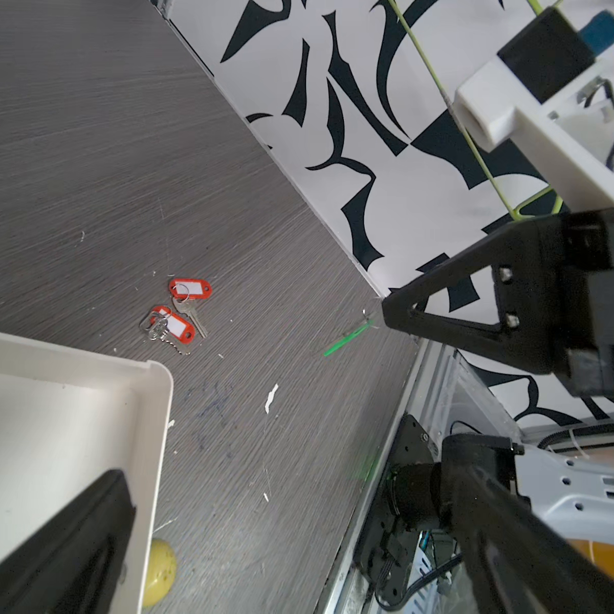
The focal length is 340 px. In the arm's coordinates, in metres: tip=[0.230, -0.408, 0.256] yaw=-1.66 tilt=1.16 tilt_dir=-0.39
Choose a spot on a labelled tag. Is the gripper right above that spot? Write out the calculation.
Labelled tag: at (186, 288)
Spot straight below the gripper: (110, 524)
Error right in the image ≈ 0.021 m
Error up in the image ≈ 0.206 m
Image right, in the arm's axes = (cos(yaw), sin(yaw)) = (cos(-1.66), sin(-1.66)) = (-0.089, -0.996)
Image up, in the arm's axes = (-sin(yaw), cos(yaw)) = (0.996, -0.089)
Move = error right × image right + error up × image up = 0.021 × (-0.089, -0.996) + 0.206 × (0.996, -0.089) = (0.203, -0.039) m
Goal = tip + move = (0.230, -0.408) + (0.203, -0.039) = (0.433, -0.447) m
Distance to move = √(0.203² + (-0.039)²) = 0.207 m
Lined up (within 0.02 m)? 0.207 ≥ 0.02, so no
